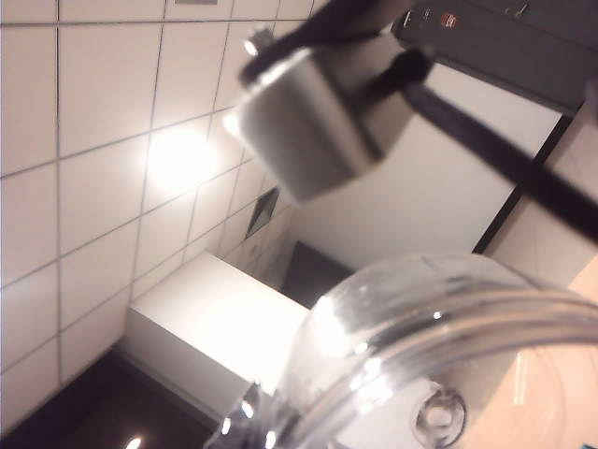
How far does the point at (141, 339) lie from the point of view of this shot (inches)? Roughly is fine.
117 in
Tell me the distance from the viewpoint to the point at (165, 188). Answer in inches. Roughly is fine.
97 in
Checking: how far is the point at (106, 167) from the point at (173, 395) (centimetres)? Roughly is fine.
197 cm
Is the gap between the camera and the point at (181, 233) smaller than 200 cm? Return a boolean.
False
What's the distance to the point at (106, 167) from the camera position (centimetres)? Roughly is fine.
198 cm
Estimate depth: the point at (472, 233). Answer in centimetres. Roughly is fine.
419 cm
